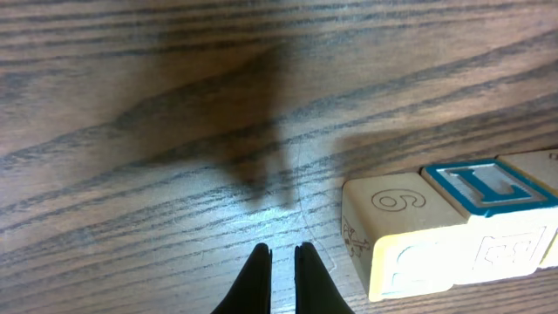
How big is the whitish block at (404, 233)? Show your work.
Real size ≈ 4.1 cm
Edges: (396, 175), (413, 295)
Size in the image = √((413 - 396)² + (295 - 175)²) = 121 px
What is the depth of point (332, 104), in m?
0.09
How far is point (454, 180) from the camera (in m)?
0.10
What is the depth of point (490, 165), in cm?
10.4
